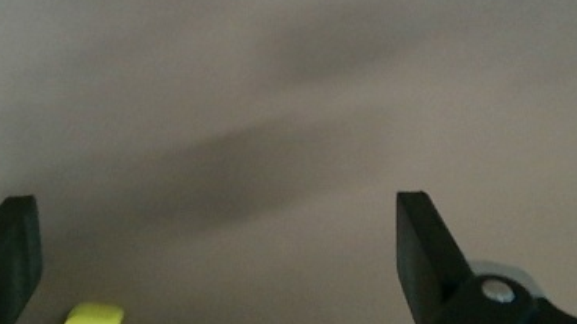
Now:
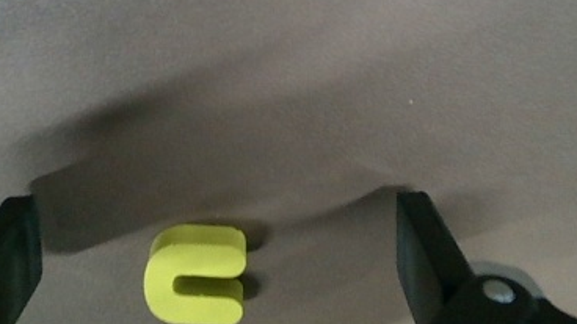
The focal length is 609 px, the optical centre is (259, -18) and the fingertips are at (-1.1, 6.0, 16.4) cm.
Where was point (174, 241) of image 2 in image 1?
[79, 313]
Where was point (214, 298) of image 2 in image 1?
out of view
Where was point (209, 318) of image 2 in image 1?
out of view
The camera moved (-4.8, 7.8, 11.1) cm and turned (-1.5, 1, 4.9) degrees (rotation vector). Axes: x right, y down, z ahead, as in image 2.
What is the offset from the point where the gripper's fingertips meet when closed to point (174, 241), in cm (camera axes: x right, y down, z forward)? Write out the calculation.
Match in image 1: (79, 313)
Lens distortion: small
With the camera's turn undone = (79, 313) rotated by (1.5, -1, -4.9) degrees = (98, 309)
Shift in x = 98 − 174 = -76 px
Pixels from centre = 98 − 259 = -161 px
Depth = (focal length × move right − pixels from centre × move ahead) / shift = (609 × (-4.8) − (-161) × 11.1) / (-76) = (-2923.2 − (-1787.1)) / (-76) = -1136.1 / (-76) = 14.9 cm
Right of the camera = (x − centre x) × depth / focal length = (174 − 259) × 14.9 / 609 = -2.1 cm
Down from the camera = (y − centre y) × depth / focal length = (241 − (-18)) × 14.9 / 609 = 6.3 cm
From the fingertips = (right, down, depth) − fingertips = (-2.1, 6.3, 14.9) − (-1.1, 6.0, 16.4) = (-1.0, 0.3, -1.5) cm
Would closing now pinch that exact spot? yes
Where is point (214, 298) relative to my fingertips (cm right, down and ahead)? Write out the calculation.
Match in image 1: out of view, so can't triangulate
Depth ≈ 14.5 cm
Right of the camera = (x − centre x) × depth / focal length = (214 − 259) × 14.5 / 609 = -1.1 cm
Down from the camera = (y − centre y) × depth / focal length = (298 − (-18)) × 14.5 / 609 = 7.5 cm
From the fingertips = (right, down, depth) − fingertips = (-1.1, 7.5, 14.5) − (-1.1, 6.0, 16.4) = (0.0, 1.5, -1.9) cm
Would closing now pinch that exact spot? maybe
